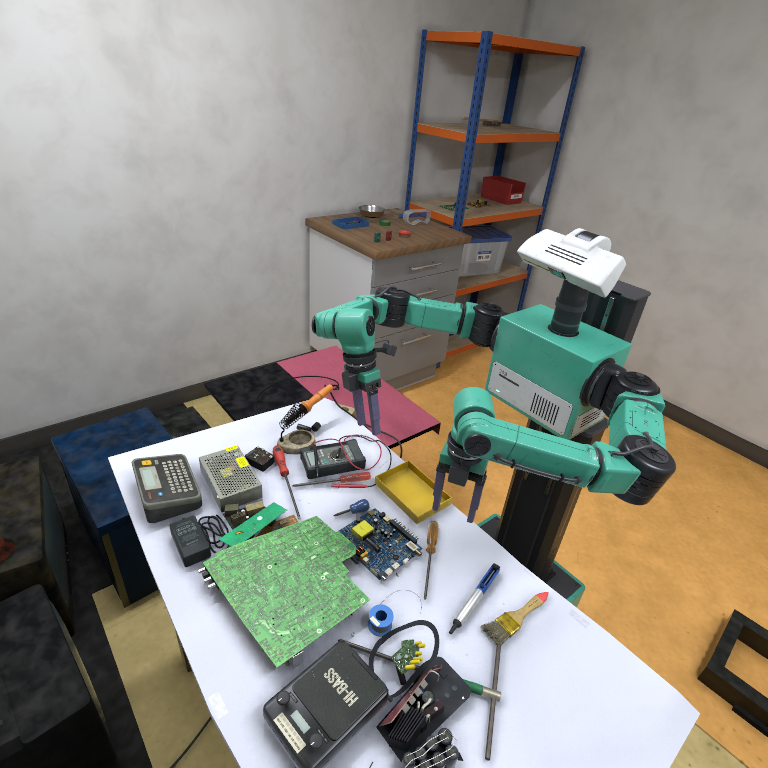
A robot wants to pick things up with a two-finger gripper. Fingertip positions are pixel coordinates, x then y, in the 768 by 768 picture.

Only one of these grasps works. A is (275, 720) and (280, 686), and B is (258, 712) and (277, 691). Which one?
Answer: A

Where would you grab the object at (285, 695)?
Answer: [[269, 705], [296, 700]]

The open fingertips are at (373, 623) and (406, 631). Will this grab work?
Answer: No

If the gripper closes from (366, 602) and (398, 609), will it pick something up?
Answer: No

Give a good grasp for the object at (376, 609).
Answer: [[363, 620], [397, 625]]

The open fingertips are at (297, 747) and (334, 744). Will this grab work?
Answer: Yes

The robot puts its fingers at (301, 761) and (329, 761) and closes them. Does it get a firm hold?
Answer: No

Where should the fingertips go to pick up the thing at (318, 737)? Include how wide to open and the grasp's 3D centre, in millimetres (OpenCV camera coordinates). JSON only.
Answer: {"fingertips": [[302, 746], [329, 744]], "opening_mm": 40, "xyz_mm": [-99, 526, 737]}

